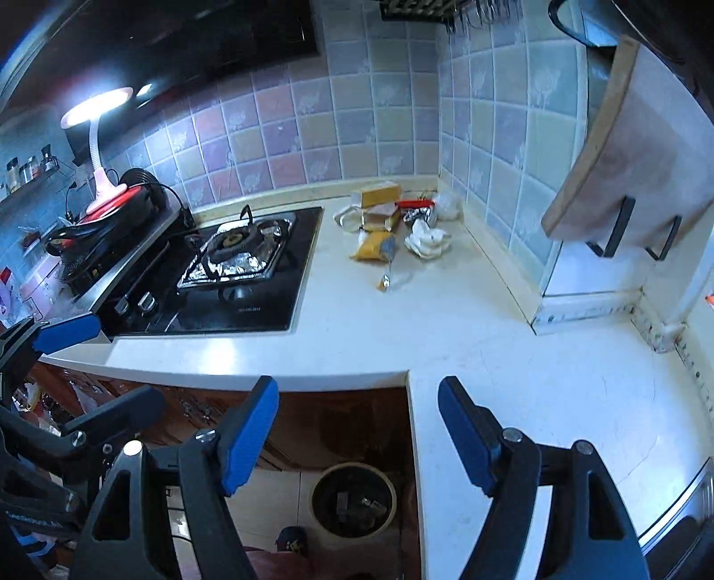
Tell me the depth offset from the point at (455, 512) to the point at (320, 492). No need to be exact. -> approx. 0.47 m
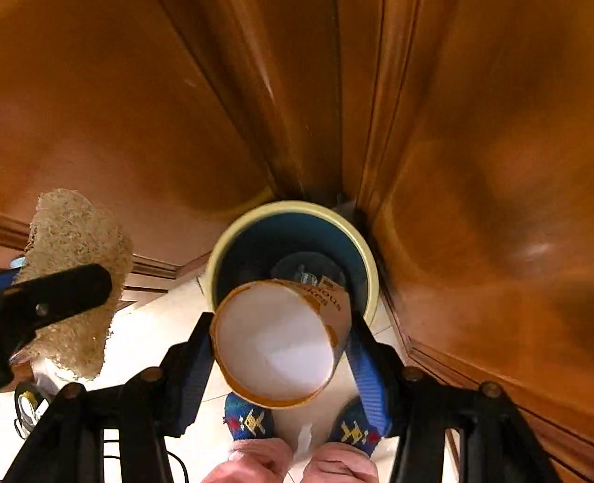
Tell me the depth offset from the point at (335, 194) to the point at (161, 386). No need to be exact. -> approx. -0.41 m
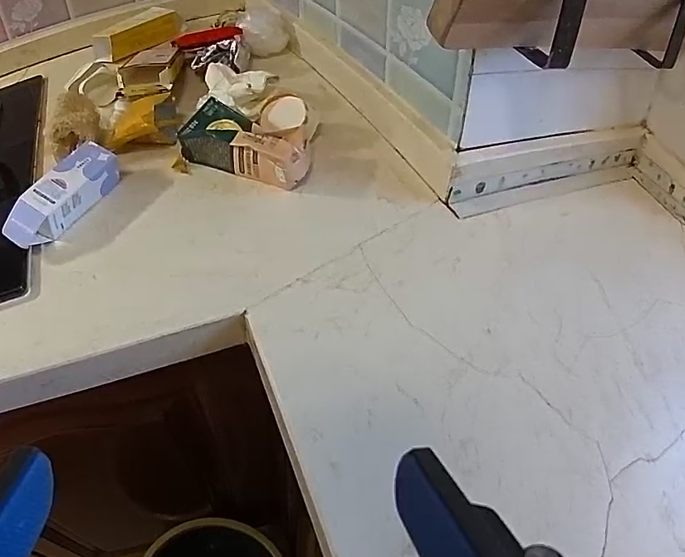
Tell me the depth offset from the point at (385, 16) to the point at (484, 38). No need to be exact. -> approx. -0.11 m
